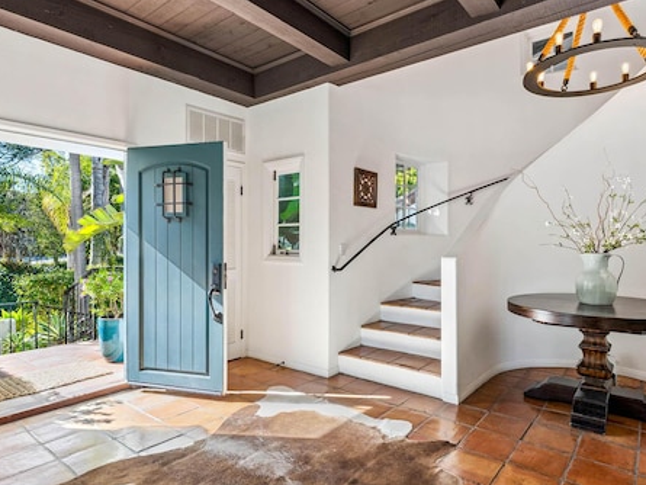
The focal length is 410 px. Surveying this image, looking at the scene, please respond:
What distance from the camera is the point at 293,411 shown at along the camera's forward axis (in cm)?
308

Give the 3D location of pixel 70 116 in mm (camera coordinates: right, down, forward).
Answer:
(-1893, -956, 3296)

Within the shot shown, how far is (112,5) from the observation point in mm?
3044

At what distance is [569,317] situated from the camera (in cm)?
244

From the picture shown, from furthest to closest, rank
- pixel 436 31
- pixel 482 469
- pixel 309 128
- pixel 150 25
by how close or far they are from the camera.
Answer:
pixel 309 128
pixel 150 25
pixel 436 31
pixel 482 469

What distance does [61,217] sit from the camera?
7620mm

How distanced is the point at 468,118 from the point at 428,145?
630 millimetres

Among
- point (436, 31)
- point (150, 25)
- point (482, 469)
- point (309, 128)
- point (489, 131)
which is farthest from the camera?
point (489, 131)

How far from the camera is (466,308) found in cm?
320

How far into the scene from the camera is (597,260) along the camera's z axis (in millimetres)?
2698

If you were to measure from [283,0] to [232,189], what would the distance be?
205cm

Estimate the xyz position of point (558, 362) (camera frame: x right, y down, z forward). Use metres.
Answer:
(2.29, 1.16, 3.78)

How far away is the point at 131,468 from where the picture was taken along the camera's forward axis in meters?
2.38

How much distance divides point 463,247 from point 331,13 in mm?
2054

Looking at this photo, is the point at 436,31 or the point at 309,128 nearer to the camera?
the point at 436,31

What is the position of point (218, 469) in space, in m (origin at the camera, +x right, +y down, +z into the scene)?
(-0.56, 1.25, 2.34)

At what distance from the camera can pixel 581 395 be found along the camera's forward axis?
2.70 metres

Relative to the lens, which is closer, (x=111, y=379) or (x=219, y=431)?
(x=219, y=431)

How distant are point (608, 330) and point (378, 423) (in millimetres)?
1604

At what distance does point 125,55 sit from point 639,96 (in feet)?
14.2

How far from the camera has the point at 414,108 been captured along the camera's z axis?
4636 millimetres

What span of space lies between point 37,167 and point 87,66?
5.51 meters

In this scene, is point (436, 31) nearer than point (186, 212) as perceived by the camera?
Yes
